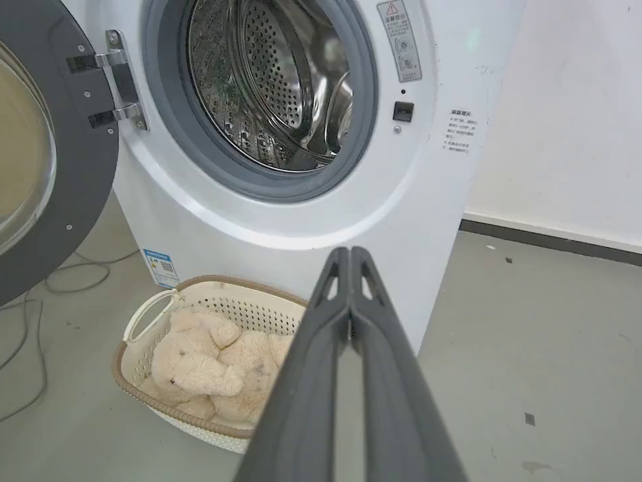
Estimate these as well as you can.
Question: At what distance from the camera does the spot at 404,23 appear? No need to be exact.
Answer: 13 in

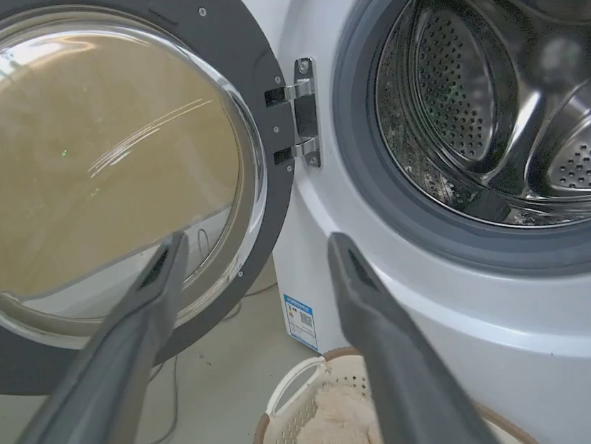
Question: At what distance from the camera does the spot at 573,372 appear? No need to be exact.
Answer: 15 in

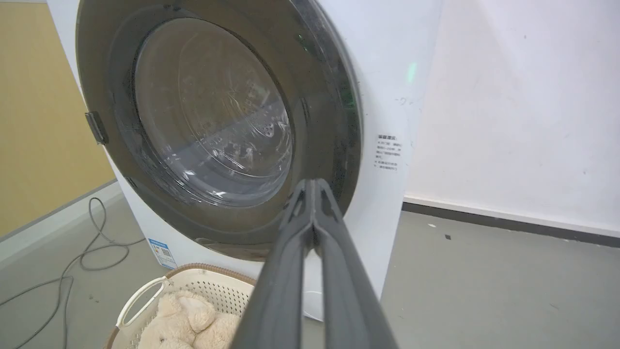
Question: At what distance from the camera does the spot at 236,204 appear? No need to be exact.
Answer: 17 in

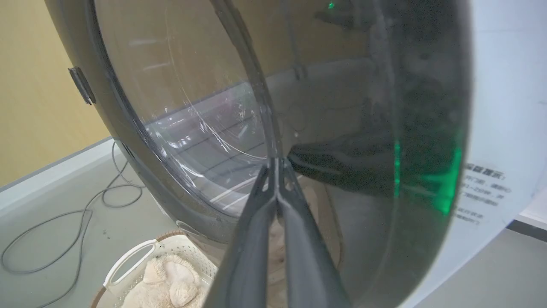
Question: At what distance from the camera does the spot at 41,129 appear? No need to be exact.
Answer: 29 in

